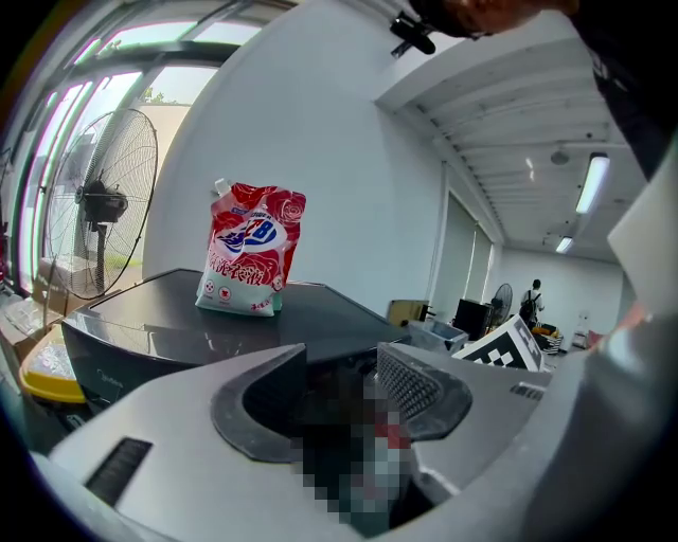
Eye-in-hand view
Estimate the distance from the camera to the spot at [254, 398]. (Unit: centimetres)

5.2cm

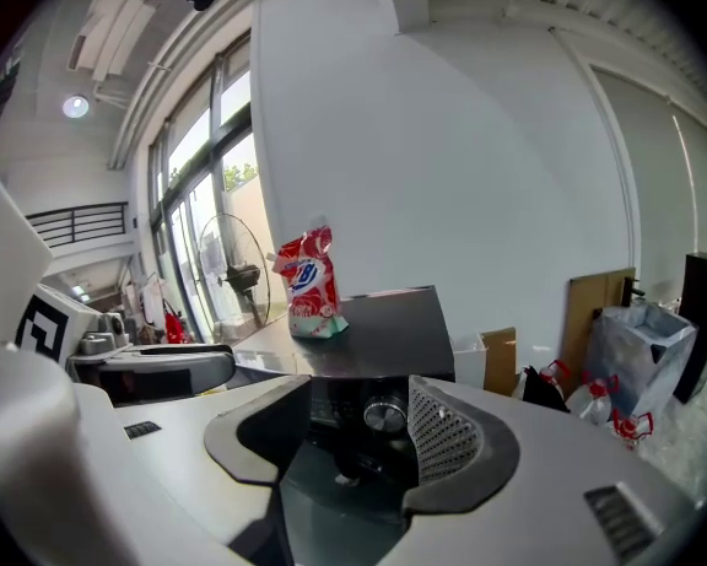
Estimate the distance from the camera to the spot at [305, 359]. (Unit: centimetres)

34.8cm

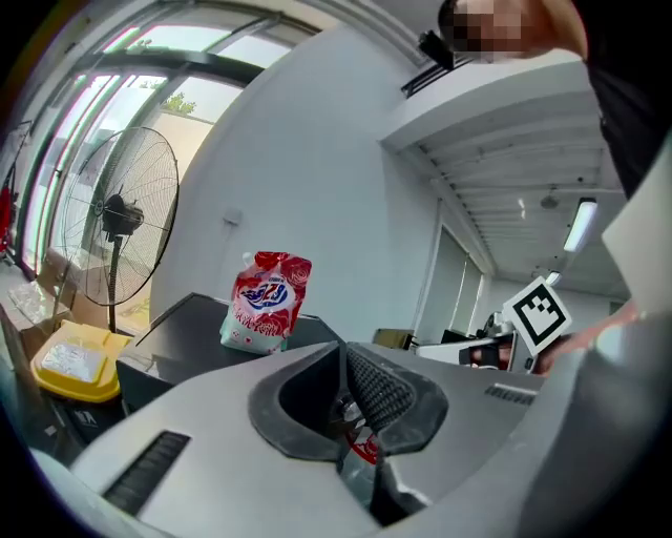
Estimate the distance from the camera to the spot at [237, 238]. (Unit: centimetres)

81.0cm

